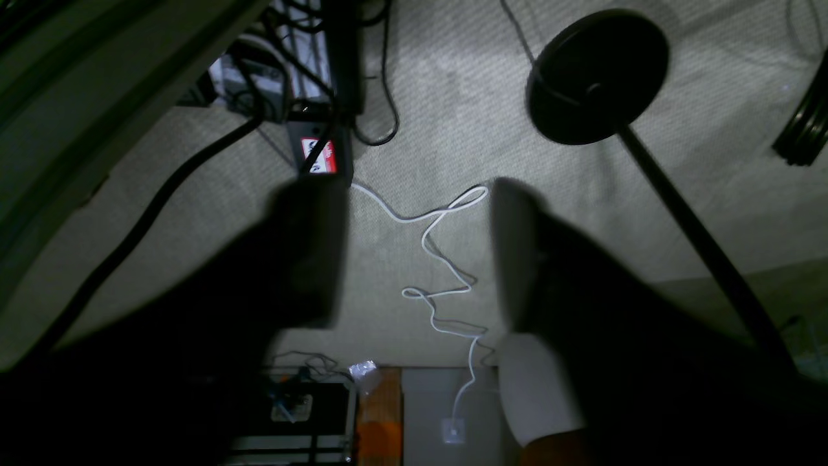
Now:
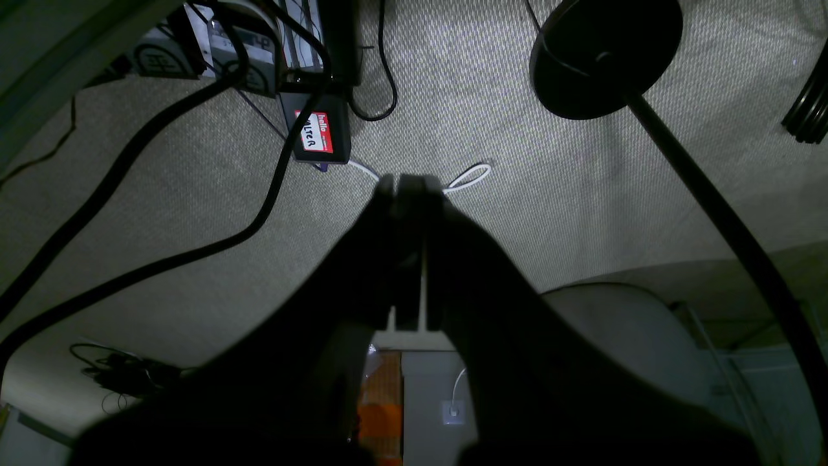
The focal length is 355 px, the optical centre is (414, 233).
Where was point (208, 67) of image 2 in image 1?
[219, 96]
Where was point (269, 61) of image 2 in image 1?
[277, 91]
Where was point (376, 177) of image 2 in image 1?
[377, 198]
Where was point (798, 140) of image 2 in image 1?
[789, 162]
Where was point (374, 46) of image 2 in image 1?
[377, 77]
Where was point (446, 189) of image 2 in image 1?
[445, 210]
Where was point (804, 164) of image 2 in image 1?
[796, 184]
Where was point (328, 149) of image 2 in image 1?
[332, 172]
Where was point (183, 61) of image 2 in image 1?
[195, 90]
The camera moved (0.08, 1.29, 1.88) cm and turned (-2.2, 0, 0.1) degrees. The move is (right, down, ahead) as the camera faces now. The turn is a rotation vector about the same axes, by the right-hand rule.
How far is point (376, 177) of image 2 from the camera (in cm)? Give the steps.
Match in image 1: (377, 198)
Lens distortion: small
With the camera's turn undone = (377, 198) rotated by (2.2, 0, -0.1) degrees = (377, 184)
Disparity in y = 184 − 177 = 7 px, too small to triangulate
Estimated depth ≈ 73.1 cm
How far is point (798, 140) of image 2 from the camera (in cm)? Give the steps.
Match in image 1: (789, 162)
Lens distortion: small
With the camera's turn undone = (789, 162) rotated by (2.2, 0, -0.1) degrees = (792, 147)
Disparity in y = 147 − 140 = 7 px, too small to triangulate
Estimated depth ≈ 66.8 cm
